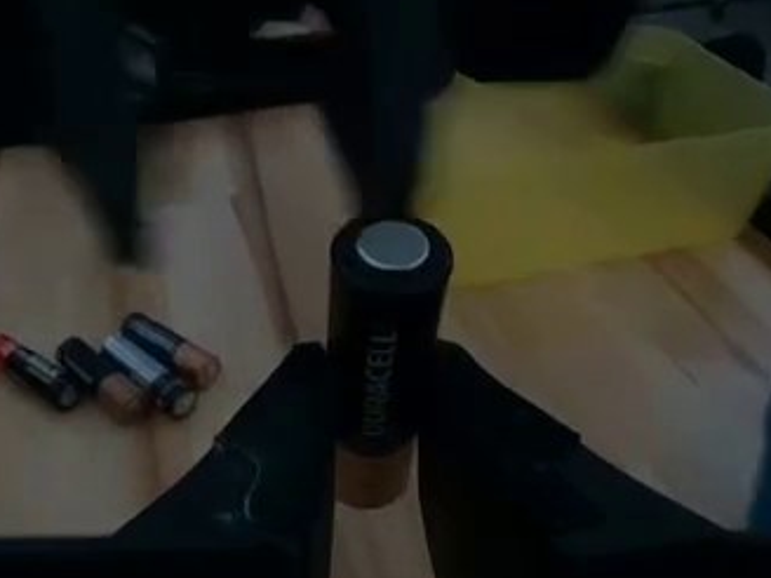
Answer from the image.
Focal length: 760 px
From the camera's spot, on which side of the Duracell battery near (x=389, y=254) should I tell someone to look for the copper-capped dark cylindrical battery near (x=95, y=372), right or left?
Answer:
left
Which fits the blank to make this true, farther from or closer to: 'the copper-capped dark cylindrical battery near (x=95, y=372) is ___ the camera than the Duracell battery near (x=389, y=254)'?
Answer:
farther from
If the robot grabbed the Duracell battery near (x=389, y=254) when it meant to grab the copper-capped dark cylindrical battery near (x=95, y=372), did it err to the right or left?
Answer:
right
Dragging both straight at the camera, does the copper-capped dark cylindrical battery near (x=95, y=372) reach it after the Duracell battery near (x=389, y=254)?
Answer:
yes
